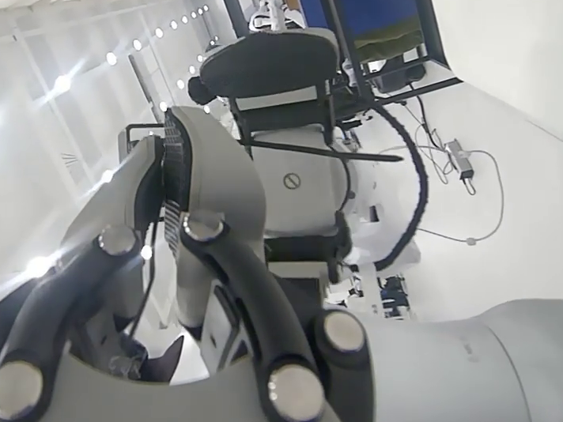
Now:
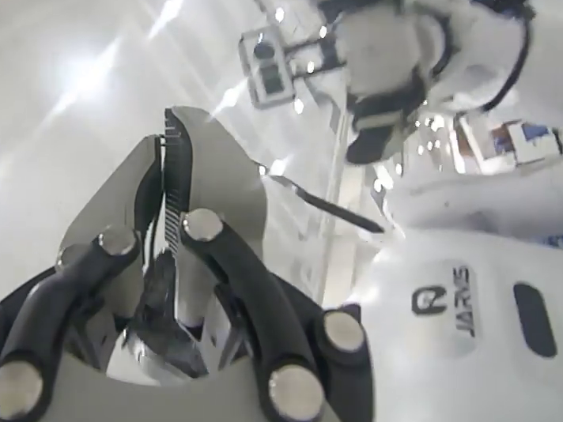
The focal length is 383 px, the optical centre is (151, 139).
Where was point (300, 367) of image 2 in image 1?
on the gripper
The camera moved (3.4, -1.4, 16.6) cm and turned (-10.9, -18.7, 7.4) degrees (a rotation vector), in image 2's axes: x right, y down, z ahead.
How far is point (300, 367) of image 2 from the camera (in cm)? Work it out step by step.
In image 1: it moves with the camera, so can't triangulate
Depth ≈ 6.3 cm
